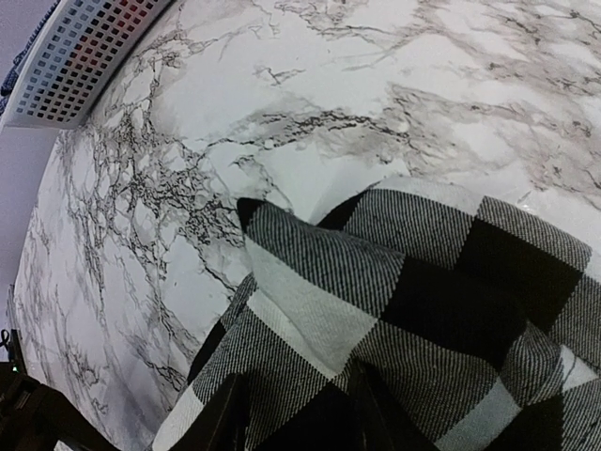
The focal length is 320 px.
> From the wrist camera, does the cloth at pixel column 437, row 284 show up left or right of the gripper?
That's right.
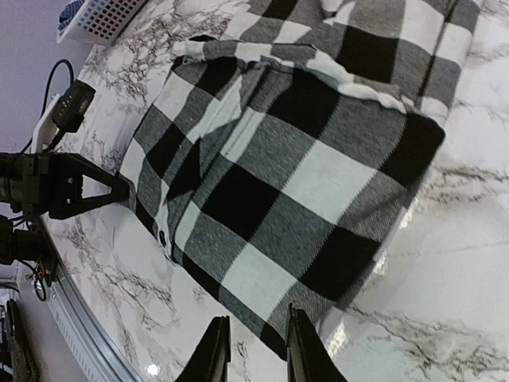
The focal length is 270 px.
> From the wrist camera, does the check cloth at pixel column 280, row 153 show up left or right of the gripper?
That's right.
